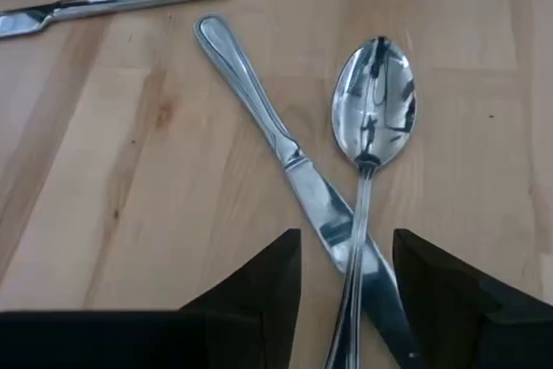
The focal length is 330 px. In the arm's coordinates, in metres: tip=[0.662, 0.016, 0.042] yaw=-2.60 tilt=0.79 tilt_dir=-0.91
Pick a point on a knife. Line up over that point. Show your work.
Knife: at (329, 213)
Going straight down, the gripper lands at: (348, 261)
Error right in the image ≈ -0.008 m
Error up in the image ≈ 0.020 m
Image right, in the arm's axes = (cos(yaw), sin(yaw)) = (cos(-2.60), sin(-2.60)) = (-0.857, -0.516)
Image up, in the arm's axes = (-sin(yaw), cos(yaw)) = (0.516, -0.857)
Move = error right × image right + error up × image up = -0.008 × (-0.857, -0.516) + 0.020 × (0.516, -0.857) = (0.017, -0.013) m
New position = tip + move = (0.662, 0.016) + (0.017, -0.013) = (0.679, 0.003) m
Distance to move = √(0.017² + (-0.013)²) = 0.021 m
Lined up to begin with (within 0.02 m)? 0.021 ≥ 0.02, so no
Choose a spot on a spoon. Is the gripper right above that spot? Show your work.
Spoon: at (374, 98)
Going straight down, the gripper lands at: (348, 261)
Error right in the image ≈ 0.016 m
Error up in the image ≈ 0.072 m
Image right, in the arm's axes = (cos(yaw), sin(yaw)) = (cos(-2.60), sin(-2.60)) = (-0.857, -0.516)
Image up, in the arm's axes = (-sin(yaw), cos(yaw)) = (0.516, -0.857)
Move = error right × image right + error up × image up = 0.016 × (-0.857, -0.516) + 0.072 × (0.516, -0.857) = (0.023, -0.070) m
New position = tip + move = (0.662, 0.016) + (0.023, -0.070) = (0.685, -0.054) m
Distance to move = √(0.023² + (-0.070)²) = 0.074 m
Lined up (within 0.02 m)? 0.074 ≥ 0.02, so no
